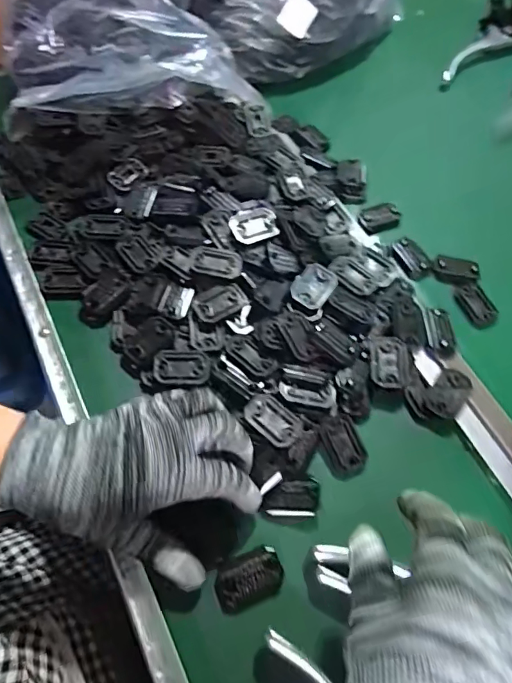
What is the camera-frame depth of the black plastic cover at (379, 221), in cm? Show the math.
Edge pixels: (359, 224), (399, 211)
Physical size across the line of sight ≈ 4.1 cm
Size in pixels = √((399 − 359)² + (224 − 211)²) = 42 px
Focal length ≈ 470 px
Depth = focal length × physical size / size in pixels = 470 × 4.1 / 42 = 45.9 cm
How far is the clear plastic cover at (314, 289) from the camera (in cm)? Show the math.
Edge pixels: (325, 268), (300, 304)
Physical size across the line of sight ≈ 3.7 cm
Size in pixels = √((325 − 300)² + (304 − 268)²) = 44 px
Depth = focal length × physical size / size in pixels = 470 × 3.7 / 44 = 39.5 cm
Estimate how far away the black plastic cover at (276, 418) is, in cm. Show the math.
Edge pixels: (249, 401), (296, 440)
Physical size across the line of sight ≈ 4.5 cm
Size in pixels = √((296 − 249)² + (440 − 401)²) = 61 px
Depth = focal length × physical size / size in pixels = 470 × 4.5 / 61 = 34.7 cm
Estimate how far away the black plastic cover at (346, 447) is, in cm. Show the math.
Edge pixels: (327, 417), (357, 476)
Physical size across the line of sight ≈ 4.9 cm
Size in pixels = √((357 − 327)² + (476 − 417)²) = 66 px
Depth = focal length × physical size / size in pixels = 470 × 4.9 / 66 = 34.9 cm
